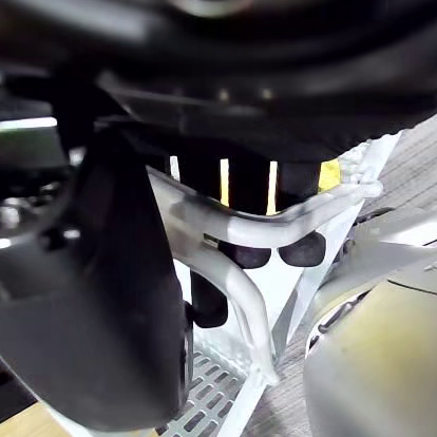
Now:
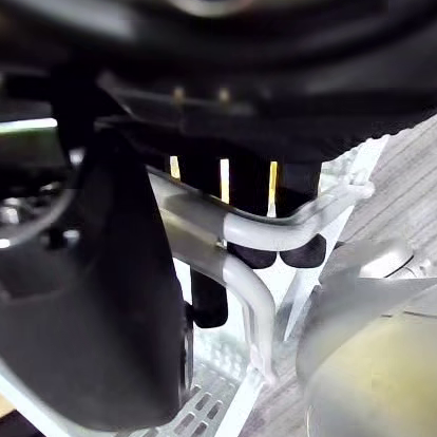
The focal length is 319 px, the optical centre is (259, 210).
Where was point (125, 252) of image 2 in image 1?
on the gripper
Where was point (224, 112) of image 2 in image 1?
on the gripper
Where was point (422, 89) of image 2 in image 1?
on the gripper
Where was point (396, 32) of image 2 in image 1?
on the gripper
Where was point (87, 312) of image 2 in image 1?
on the gripper
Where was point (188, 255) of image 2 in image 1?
on the gripper
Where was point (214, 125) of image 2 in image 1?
on the gripper
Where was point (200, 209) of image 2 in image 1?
moved
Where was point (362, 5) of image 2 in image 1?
on the gripper
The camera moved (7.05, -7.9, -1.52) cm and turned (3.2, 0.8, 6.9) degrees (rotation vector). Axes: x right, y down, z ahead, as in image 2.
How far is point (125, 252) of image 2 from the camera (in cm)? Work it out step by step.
Same point in image 1: it moves with the camera, so can't triangulate
Estimated depth ≈ 5.1 cm
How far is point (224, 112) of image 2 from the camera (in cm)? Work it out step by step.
Same point in image 1: it moves with the camera, so can't triangulate
Estimated depth ≈ 5.2 cm
